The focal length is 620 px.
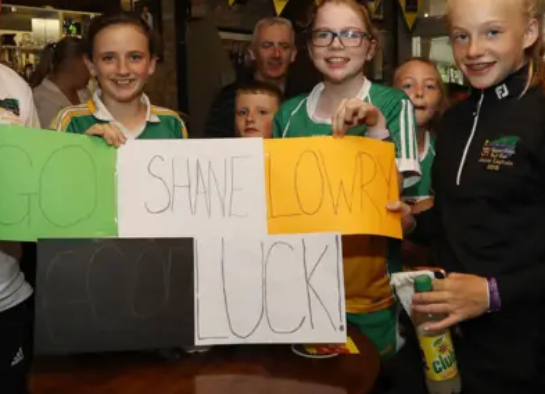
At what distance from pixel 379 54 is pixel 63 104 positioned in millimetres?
4446

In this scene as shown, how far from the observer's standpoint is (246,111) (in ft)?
7.37

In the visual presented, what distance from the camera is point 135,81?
178 centimetres

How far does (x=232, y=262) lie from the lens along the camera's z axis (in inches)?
51.6

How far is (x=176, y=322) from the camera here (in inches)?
50.3

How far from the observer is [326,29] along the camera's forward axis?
1.69 metres

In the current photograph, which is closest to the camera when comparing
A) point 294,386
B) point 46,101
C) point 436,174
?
point 294,386

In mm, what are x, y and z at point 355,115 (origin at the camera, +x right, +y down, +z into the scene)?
(188, -186, 1426)

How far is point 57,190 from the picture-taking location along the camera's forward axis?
1292mm

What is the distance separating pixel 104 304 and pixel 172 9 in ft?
13.7

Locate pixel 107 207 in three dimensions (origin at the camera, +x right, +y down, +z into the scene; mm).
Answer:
(-357, 23, 1313)

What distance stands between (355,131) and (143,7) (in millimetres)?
3885

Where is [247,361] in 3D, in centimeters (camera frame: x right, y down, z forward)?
(-5, 34, 131)

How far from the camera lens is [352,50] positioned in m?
1.68

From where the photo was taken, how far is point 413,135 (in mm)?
1661

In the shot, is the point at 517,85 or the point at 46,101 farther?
the point at 46,101

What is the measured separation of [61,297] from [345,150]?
0.69m

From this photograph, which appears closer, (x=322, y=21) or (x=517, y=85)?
(x=517, y=85)

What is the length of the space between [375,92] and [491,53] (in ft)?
1.43

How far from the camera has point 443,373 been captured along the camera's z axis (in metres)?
1.32

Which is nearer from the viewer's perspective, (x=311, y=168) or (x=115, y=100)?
(x=311, y=168)

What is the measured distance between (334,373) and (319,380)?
0.05 m

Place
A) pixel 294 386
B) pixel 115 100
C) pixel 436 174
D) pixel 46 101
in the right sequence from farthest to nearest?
pixel 46 101 > pixel 115 100 > pixel 436 174 > pixel 294 386
